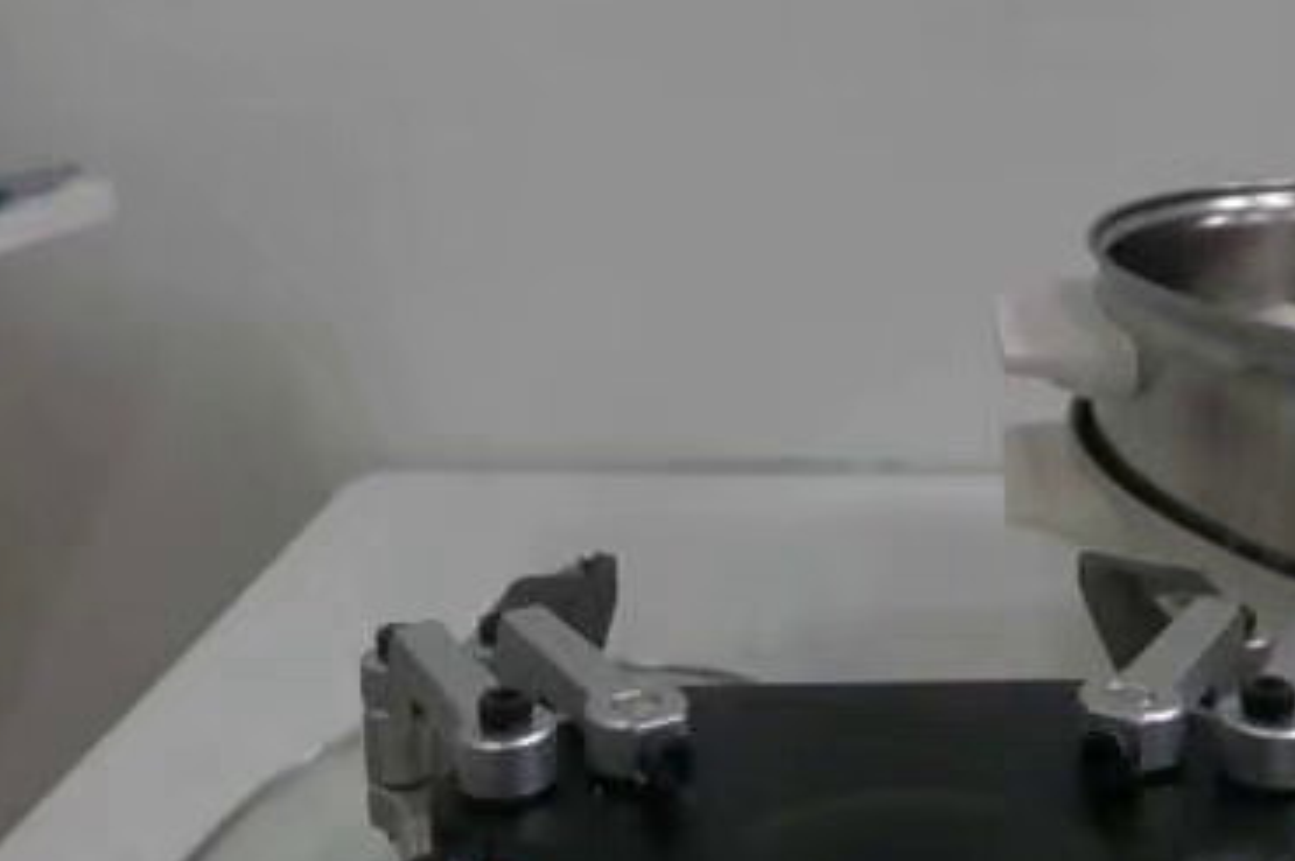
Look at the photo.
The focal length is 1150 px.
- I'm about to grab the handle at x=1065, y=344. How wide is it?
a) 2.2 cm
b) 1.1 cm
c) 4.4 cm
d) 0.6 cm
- c)
